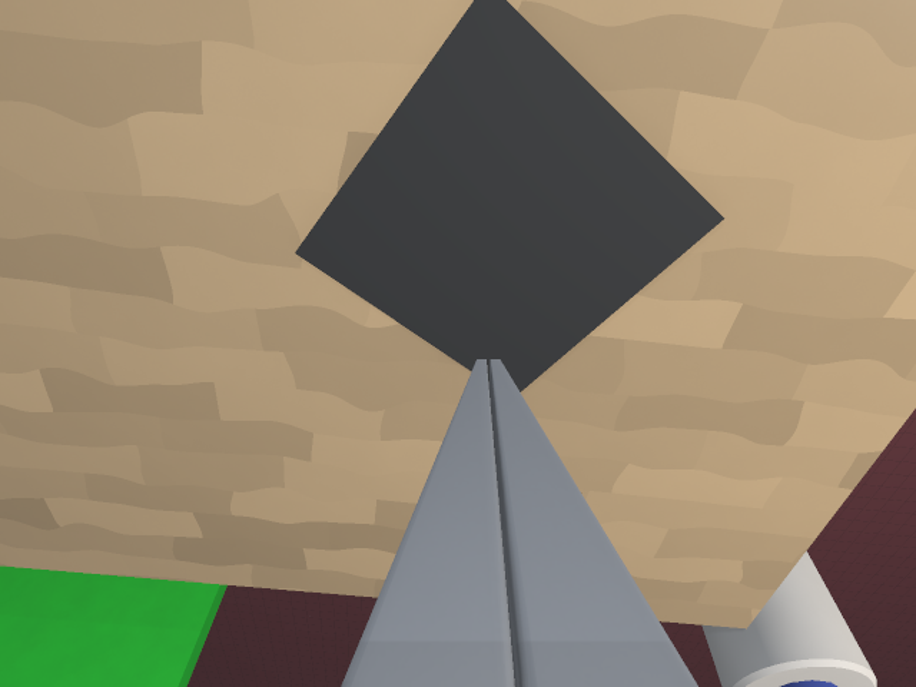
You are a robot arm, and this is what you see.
1. Test item: indicate whether the spot at (173,339) is located left or right of the gripper.
left
2. Gripper needs to go left or right to reach the spot at (895,60)?
right
3. Determine whether the tile at pixel (505,203) is within 0.03 metres of the end-effector fingertips.
Nope
4. In a straight line, how far is the spot at (88,242) from the fingertips? Give it in metres. Digits only.
0.172
5. What's the range from the camera to the spot at (895,60)? Give it in metres. Digits only.
0.164
